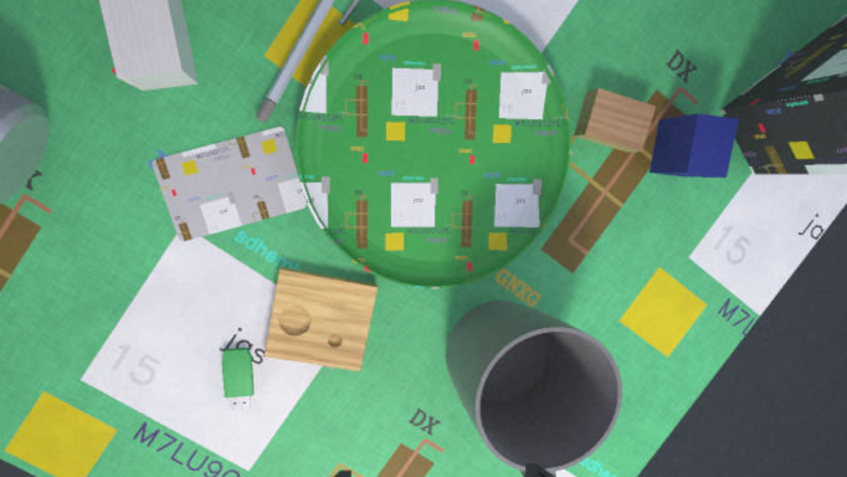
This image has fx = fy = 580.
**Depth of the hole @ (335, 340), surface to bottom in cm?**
0.4

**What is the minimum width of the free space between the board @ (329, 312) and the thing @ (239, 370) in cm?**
0.9

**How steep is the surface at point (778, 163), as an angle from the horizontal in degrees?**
90

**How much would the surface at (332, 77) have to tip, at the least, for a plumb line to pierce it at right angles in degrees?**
27

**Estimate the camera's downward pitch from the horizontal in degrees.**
77

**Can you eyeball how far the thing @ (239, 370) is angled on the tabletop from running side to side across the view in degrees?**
90

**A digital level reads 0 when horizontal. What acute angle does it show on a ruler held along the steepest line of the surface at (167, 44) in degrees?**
0

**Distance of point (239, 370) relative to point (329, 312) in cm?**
7.4

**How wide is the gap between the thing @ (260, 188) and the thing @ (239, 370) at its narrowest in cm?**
7.7

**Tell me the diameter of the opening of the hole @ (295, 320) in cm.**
2.1

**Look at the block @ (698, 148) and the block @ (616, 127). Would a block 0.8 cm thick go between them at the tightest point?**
yes

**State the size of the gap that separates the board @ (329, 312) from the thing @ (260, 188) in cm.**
3.3

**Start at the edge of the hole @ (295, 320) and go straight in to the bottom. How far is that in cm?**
0.4

